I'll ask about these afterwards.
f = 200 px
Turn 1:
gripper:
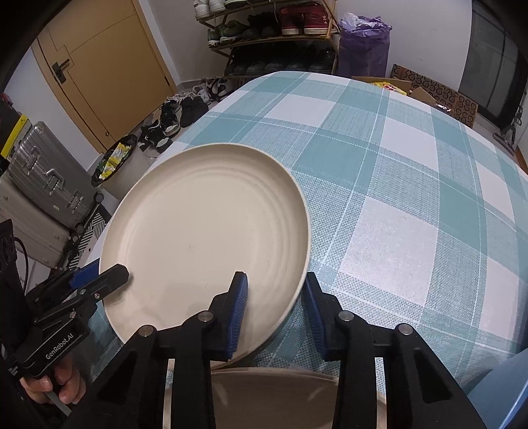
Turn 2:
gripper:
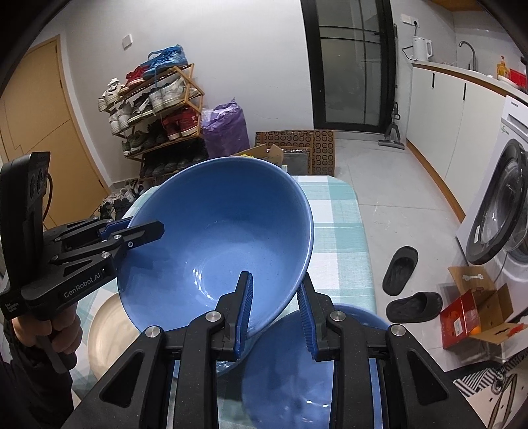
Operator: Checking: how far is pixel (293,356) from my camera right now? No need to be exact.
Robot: roughly 9 inches
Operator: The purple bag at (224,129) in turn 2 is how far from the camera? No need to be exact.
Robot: roughly 39 inches
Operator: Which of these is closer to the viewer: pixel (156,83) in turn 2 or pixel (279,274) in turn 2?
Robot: pixel (279,274) in turn 2
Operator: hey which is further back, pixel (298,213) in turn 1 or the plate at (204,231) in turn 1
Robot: the plate at (204,231) in turn 1
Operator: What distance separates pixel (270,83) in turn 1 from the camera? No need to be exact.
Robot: roughly 12 inches
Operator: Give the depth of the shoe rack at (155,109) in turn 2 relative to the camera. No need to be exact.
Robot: roughly 35 inches
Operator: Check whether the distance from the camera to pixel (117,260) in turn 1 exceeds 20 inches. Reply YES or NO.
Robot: NO
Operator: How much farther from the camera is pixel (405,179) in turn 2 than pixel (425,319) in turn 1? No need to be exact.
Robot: 48 inches
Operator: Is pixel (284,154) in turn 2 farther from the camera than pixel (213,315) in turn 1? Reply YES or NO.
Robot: YES
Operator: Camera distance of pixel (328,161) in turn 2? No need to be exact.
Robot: roughly 51 inches
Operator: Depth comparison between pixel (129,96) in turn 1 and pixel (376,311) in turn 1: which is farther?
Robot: pixel (129,96) in turn 1
